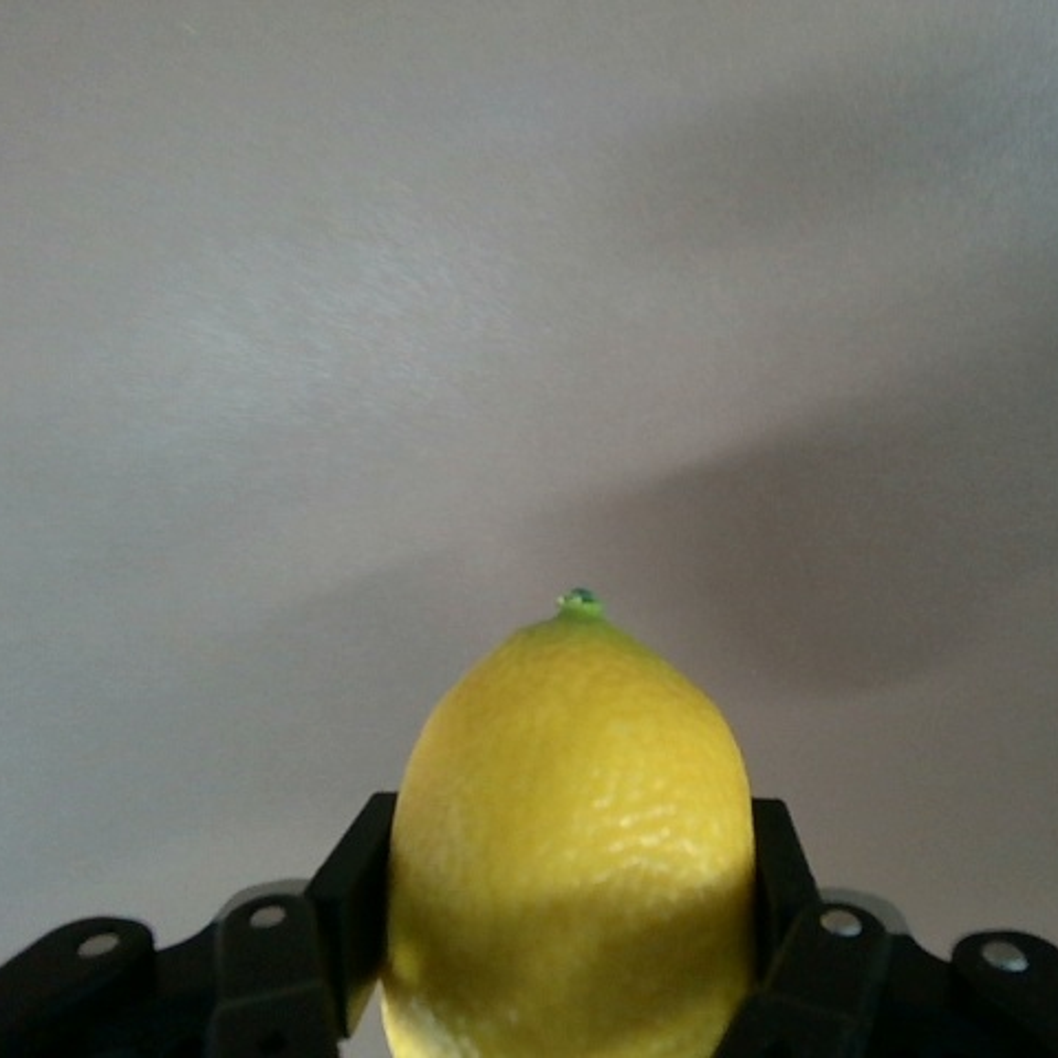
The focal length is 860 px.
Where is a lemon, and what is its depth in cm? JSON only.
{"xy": [571, 847], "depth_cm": 11.6}
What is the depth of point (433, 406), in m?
0.242
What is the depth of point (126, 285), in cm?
23.4
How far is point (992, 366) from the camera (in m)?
0.233
